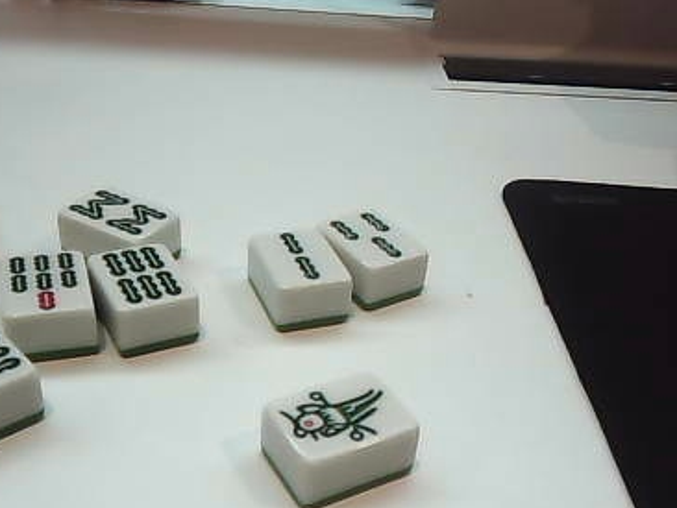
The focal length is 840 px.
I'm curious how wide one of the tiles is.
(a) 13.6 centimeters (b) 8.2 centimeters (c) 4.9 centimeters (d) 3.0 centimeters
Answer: c
